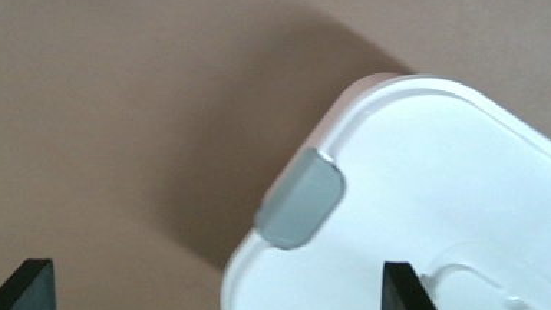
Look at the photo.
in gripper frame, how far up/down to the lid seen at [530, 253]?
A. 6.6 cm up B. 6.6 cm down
B. 6.6 cm down
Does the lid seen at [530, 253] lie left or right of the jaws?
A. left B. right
B. right
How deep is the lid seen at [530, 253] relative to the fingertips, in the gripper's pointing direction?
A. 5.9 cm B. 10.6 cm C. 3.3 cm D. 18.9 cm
D. 18.9 cm
